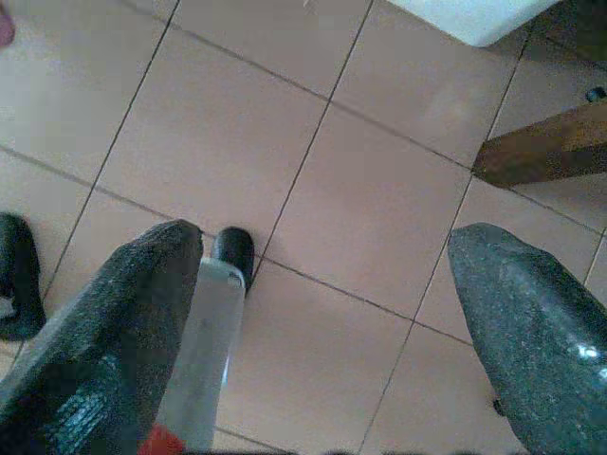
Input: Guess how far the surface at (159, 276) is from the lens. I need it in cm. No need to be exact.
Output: Relative to the camera, the surface at (159, 276) sits at a depth of 7 centimeters.
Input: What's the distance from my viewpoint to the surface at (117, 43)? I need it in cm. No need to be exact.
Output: The surface at (117, 43) sits 61 centimeters from the camera.
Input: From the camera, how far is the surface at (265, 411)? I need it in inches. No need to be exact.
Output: Along the camera's viewing axis, the surface at (265, 411) is 25 inches out.
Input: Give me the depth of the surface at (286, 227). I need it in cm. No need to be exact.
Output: The z-distance from the camera to the surface at (286, 227) is 64 centimeters.
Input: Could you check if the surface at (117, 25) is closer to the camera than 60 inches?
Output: Yes
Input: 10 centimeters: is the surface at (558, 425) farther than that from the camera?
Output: No
